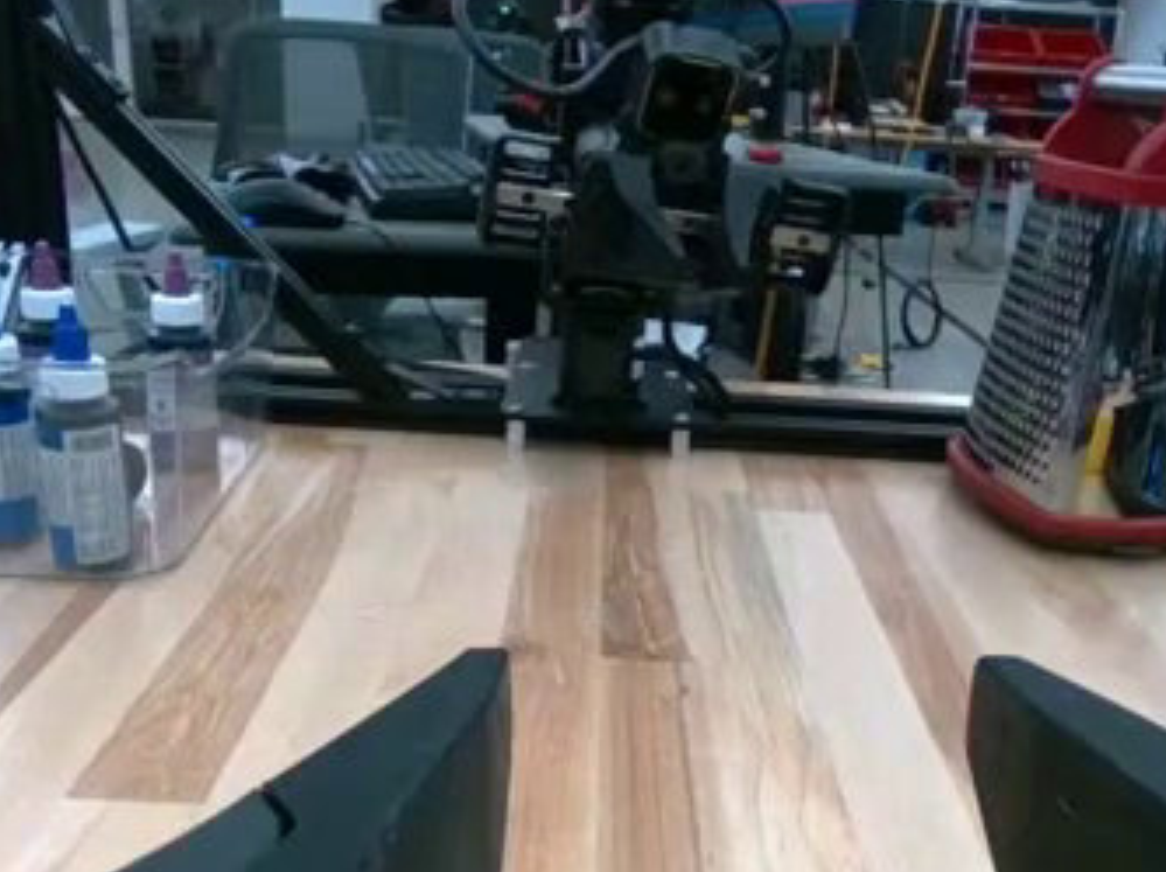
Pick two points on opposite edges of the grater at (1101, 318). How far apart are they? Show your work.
Actual size ~ 25.4 cm
Opposite edges: (1069, 551), (1133, 93)
Apparent size = sqrt((1133 - 1069)**2 + (551 - 93)**2) = 462 px
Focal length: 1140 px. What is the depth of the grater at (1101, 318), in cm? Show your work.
Depth = focal length * actual size / apparent size = 1140 * 25.4 / 462 = 62.7 cm
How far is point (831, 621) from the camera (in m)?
0.537
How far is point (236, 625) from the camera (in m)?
0.494
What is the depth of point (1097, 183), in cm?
59.4
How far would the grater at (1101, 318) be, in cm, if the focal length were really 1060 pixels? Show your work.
Depth = focal length * actual size / apparent size = 1060 * 25.4 / 462 = 58.3 cm
